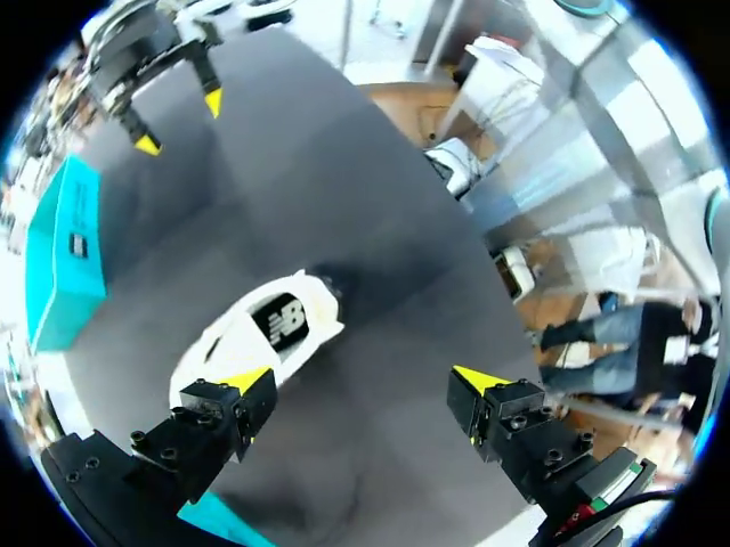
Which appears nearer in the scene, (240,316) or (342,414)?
(240,316)

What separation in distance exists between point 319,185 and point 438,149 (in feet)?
2.62

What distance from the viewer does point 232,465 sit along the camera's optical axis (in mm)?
258

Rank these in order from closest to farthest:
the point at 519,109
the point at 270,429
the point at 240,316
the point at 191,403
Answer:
the point at 191,403, the point at 240,316, the point at 270,429, the point at 519,109

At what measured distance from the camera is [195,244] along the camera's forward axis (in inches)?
11.92

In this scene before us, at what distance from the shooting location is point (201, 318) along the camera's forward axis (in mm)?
290

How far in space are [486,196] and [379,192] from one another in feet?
1.54

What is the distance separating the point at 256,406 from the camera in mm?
84

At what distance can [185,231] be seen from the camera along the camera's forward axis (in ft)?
0.99

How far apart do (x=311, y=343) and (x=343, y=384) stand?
11.9 centimetres

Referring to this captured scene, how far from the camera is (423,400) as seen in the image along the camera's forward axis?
31.7 centimetres

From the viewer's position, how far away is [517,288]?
2.831 ft

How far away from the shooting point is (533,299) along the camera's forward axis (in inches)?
47.18

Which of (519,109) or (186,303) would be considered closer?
(186,303)

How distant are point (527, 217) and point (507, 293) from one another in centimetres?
32.2

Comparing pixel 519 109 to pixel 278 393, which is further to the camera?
pixel 519 109

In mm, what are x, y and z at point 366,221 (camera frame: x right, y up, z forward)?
(5, 83, 344)

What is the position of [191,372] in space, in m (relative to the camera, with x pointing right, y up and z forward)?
(-0.202, -0.109, 0.215)

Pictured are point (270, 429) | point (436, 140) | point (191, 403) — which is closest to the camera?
point (191, 403)

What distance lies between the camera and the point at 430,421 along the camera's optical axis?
1.030 ft

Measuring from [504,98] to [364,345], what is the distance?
1.03 m

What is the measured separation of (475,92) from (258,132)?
0.97m

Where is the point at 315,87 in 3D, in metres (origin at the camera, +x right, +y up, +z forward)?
(-0.099, 0.397, 0.376)
